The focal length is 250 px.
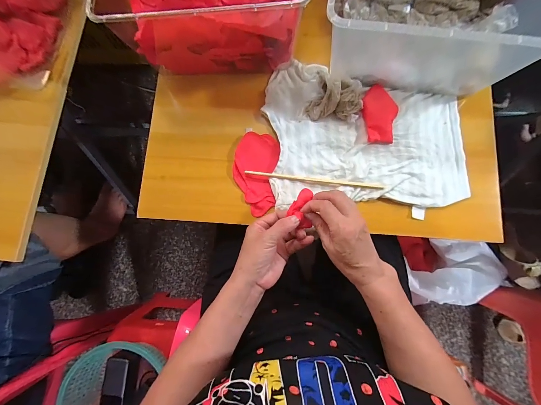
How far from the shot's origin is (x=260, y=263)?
32.3 centimetres

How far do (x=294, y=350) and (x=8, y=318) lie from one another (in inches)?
20.99

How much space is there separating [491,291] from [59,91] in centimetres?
109.7

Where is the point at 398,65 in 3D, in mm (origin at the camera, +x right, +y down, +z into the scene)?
(208, -223, 402)

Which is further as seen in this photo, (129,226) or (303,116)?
(129,226)

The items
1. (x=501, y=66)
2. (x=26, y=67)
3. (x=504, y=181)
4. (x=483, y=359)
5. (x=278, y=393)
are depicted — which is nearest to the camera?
(x=278, y=393)

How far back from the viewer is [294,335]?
36.7 cm

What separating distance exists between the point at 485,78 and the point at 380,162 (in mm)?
193

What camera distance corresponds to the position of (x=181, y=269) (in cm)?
90.5

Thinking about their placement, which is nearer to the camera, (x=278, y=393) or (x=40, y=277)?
(x=278, y=393)

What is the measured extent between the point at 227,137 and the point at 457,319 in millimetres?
934

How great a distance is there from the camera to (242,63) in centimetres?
43.2

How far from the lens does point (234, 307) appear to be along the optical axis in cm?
32.3

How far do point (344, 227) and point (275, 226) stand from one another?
9.0 centimetres

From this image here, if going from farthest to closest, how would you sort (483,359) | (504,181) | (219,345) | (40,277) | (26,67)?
(504,181), (483,359), (40,277), (26,67), (219,345)

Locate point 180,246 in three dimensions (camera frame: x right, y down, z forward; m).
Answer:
(-0.336, 0.163, 0.921)

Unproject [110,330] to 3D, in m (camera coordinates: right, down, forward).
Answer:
(-0.434, 0.347, 0.671)

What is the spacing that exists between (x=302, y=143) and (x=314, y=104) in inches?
2.94

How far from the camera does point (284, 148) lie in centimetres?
41.9

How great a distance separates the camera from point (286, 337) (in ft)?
1.194

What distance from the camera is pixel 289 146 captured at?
420 millimetres

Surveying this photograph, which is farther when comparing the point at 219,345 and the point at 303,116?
the point at 303,116

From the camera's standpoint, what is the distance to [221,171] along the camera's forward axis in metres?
0.436
